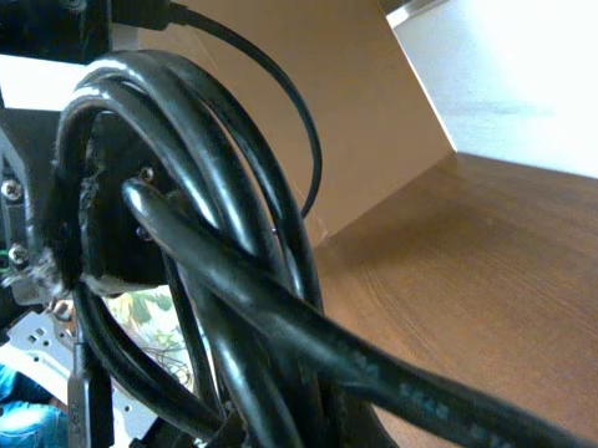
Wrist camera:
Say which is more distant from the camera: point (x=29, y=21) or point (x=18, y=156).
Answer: point (x=29, y=21)
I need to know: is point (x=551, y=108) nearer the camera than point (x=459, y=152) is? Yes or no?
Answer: yes
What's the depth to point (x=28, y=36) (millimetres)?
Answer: Around 147 millimeters.
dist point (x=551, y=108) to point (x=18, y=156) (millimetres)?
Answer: Close to 768 millimeters.
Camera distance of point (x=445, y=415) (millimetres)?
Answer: Point (x=445, y=415) sits about 57 millimeters away.
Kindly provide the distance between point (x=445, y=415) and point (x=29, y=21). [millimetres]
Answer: approx 176 millimeters
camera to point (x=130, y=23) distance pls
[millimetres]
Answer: The depth is 160 millimeters.
